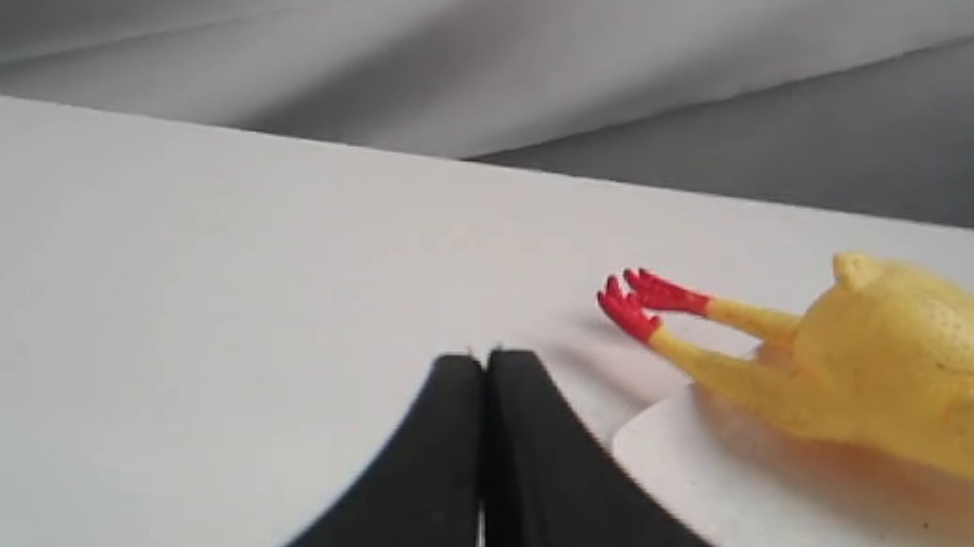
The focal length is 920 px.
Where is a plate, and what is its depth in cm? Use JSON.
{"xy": [764, 506], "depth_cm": 39.5}
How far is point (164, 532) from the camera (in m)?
0.357
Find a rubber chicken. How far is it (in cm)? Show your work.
Pixel: (933, 375)
Opposite edges: (827, 442), (885, 260)
Size in the image = sqrt((885 - 827)^2 + (442 - 260)^2) = 191 px
Real size: about 8.3 cm
Distance = focal length * real size / size in the image = 920 * 8.3 / 191 = 40.0 cm
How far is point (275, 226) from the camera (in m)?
0.581
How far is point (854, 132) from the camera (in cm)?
88.2
